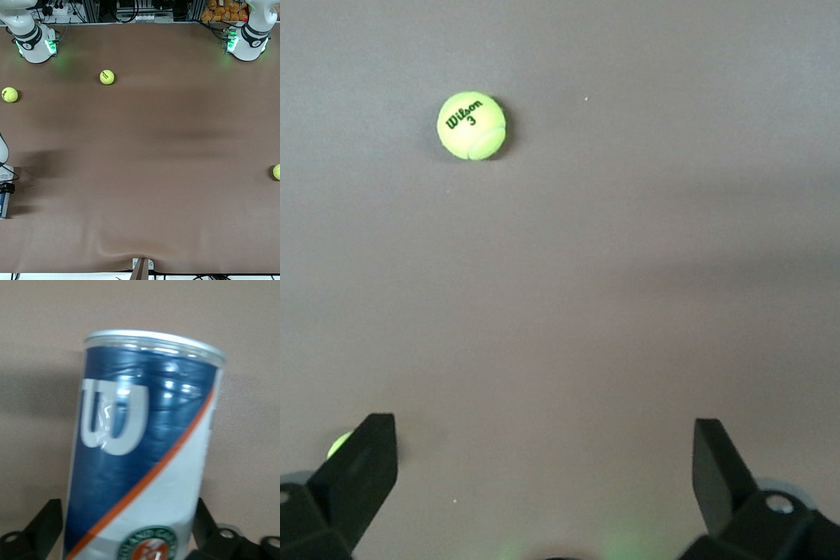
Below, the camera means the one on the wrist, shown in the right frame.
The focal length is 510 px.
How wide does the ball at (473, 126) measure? 2.7in.
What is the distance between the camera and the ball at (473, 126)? 19.5in.
